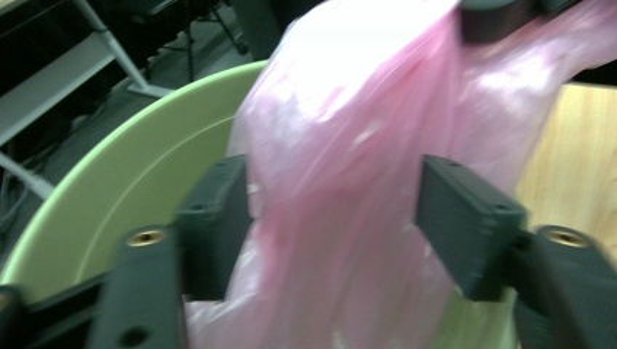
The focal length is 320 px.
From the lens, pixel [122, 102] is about 73.7 inches away.
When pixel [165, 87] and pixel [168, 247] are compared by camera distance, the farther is pixel [165, 87].
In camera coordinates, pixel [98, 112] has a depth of 73.3 inches.
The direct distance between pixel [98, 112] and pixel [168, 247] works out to 86.8 inches.
